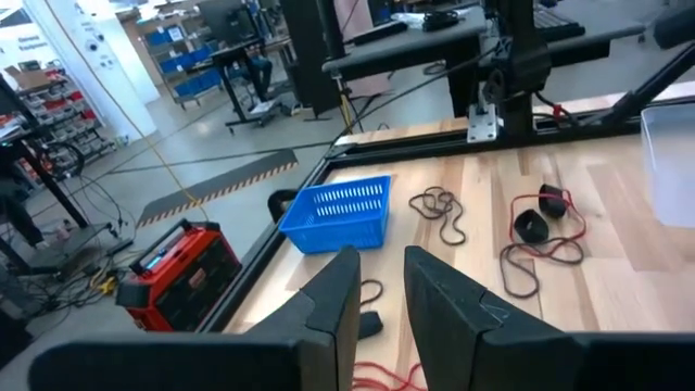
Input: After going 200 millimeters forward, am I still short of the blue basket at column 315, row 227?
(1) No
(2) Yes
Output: 2
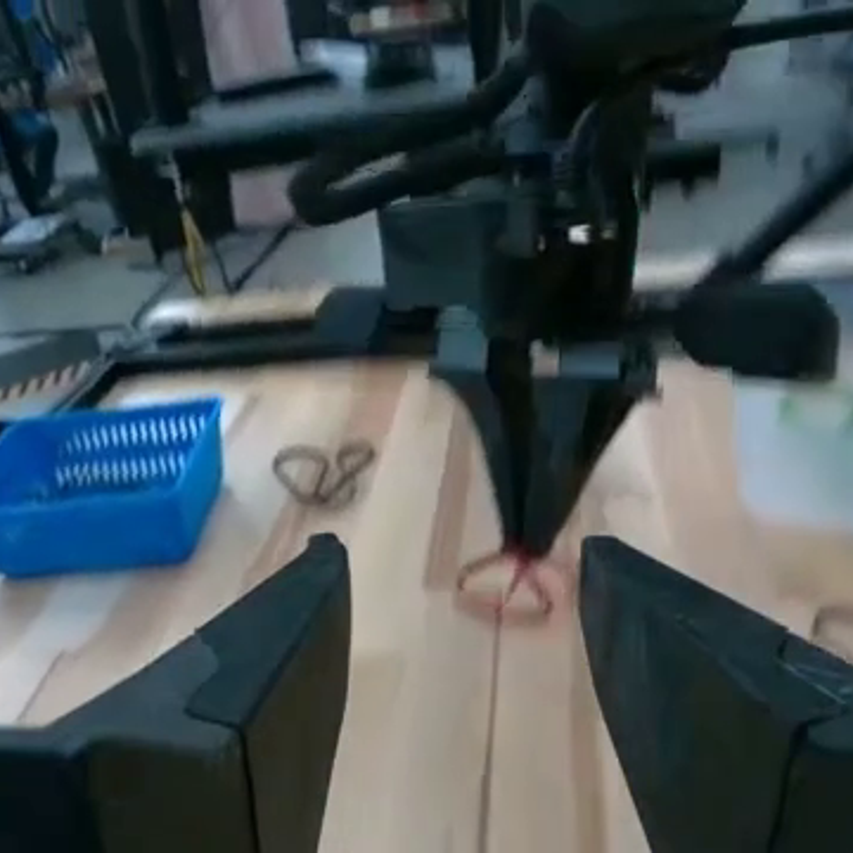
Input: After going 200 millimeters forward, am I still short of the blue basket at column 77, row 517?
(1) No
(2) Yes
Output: 2
